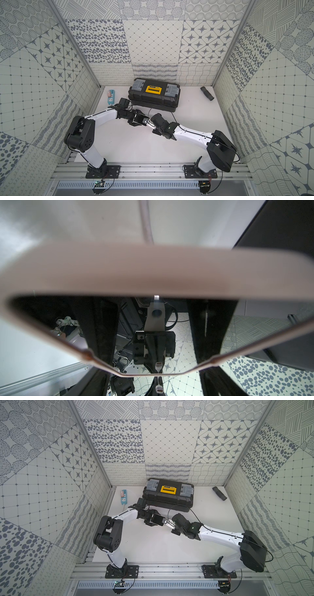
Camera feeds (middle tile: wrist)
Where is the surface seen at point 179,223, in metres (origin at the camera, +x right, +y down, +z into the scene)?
(0.018, -0.050, 0.081)

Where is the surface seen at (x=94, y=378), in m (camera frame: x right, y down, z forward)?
(-0.038, 0.048, 0.068)

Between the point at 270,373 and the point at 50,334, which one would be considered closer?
the point at 50,334

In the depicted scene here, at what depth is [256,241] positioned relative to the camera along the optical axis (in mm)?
116

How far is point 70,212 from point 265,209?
15.0 centimetres

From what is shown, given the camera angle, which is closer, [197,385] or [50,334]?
[50,334]

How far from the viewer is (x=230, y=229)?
4.62 inches

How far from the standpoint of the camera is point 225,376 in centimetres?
6.6

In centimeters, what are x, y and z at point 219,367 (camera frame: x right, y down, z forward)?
(4.2, 4.5, 7.2)

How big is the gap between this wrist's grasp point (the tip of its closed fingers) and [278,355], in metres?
0.198

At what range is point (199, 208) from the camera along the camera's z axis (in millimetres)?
78

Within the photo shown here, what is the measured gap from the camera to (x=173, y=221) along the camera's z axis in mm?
77

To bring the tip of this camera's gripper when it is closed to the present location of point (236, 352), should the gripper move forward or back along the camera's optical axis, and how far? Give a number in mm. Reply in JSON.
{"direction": "back", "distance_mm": 31}

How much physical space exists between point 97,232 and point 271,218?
0.142 m

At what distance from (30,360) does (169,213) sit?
0.806 ft

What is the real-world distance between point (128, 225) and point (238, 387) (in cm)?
10.5

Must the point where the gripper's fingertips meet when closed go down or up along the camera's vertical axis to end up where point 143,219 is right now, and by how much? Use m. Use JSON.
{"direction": "up", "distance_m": 0.094}

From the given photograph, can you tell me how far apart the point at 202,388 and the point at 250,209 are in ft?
0.509

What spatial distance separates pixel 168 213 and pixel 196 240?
45 millimetres

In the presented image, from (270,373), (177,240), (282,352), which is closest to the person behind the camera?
(177,240)

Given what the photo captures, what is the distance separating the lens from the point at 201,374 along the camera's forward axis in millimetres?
87

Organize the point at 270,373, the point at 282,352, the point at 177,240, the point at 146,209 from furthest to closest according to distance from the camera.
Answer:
the point at 270,373
the point at 282,352
the point at 177,240
the point at 146,209

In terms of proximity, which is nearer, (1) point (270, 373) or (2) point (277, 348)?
(2) point (277, 348)

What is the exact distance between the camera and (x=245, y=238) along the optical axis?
12.6 centimetres

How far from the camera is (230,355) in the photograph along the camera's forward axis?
65 mm

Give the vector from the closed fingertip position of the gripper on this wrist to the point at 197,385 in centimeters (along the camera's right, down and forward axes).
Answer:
(24.3, 43.3, 53.4)

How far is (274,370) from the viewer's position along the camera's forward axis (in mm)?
551
